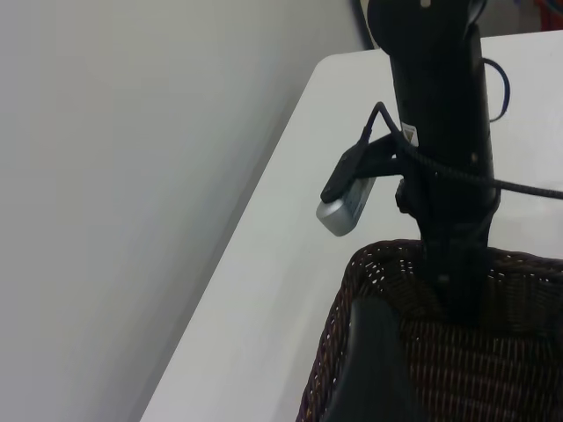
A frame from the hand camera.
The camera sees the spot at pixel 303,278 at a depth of 28.0 in.
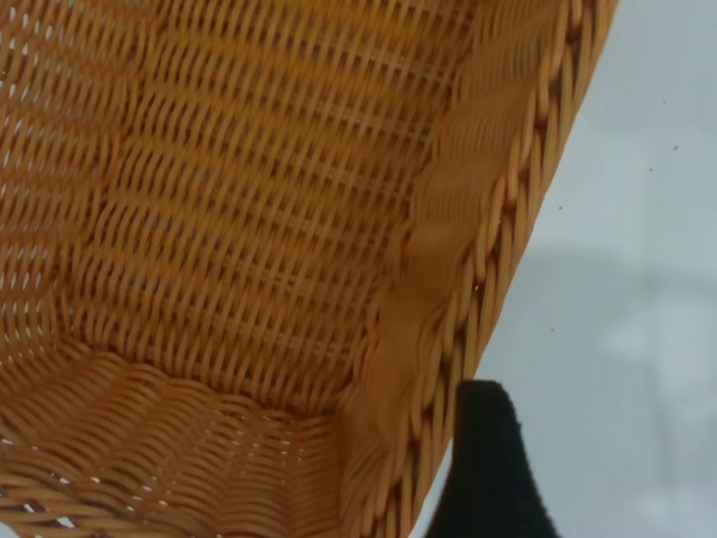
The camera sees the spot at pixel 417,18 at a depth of 11.4 in.
